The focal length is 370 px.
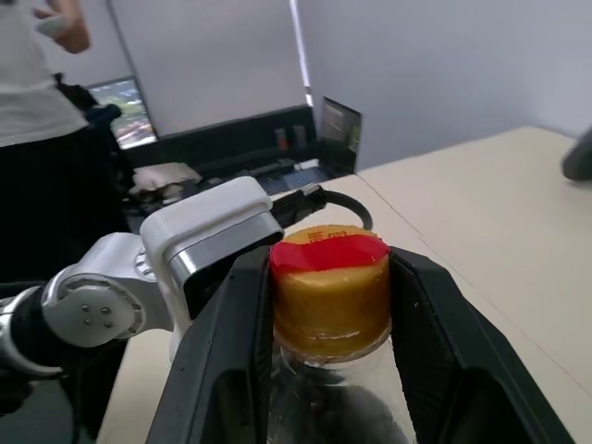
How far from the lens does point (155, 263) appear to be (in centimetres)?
11.5

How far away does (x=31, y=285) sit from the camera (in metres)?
0.252

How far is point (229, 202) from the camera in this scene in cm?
12.0

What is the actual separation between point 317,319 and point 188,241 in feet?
0.169

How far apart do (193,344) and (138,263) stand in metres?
0.172

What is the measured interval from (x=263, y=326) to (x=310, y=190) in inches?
3.41

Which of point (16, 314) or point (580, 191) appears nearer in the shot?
point (16, 314)

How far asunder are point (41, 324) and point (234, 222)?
18.3 centimetres

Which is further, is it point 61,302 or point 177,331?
point 61,302

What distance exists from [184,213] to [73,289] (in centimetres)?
14.0

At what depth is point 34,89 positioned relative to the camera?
0.793 m

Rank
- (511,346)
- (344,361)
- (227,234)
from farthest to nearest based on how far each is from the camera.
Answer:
(227,234) → (344,361) → (511,346)

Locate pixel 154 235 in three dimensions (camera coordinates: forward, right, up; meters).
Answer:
(0.113, -0.042, -0.004)

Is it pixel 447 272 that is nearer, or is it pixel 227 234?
pixel 447 272

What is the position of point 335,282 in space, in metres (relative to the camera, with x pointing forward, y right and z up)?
(0.078, 0.009, -0.013)

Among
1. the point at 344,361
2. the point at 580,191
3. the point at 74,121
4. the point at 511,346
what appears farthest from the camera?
the point at 74,121

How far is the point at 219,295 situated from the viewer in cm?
7.1

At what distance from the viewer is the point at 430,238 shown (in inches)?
18.99

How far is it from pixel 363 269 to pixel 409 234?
444 mm

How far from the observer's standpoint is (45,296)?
21.9cm

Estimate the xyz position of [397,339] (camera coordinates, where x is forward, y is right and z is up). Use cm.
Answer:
(8.2, 2.4, -2.7)

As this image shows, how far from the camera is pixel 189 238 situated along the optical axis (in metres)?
0.113

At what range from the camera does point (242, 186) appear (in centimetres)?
12.5
